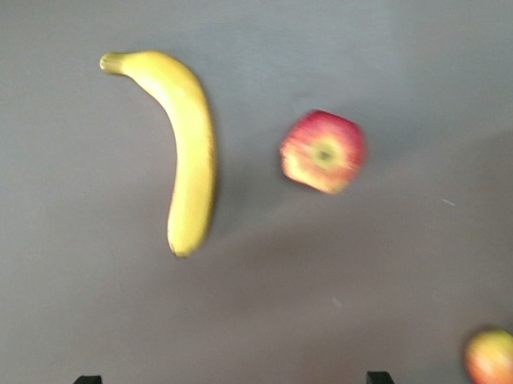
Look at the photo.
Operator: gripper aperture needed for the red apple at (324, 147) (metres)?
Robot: around 0.065m
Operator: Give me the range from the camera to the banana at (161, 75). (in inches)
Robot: around 15.0in
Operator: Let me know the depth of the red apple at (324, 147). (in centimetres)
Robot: around 36.1cm
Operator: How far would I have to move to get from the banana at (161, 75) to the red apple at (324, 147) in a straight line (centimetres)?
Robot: around 15.3cm
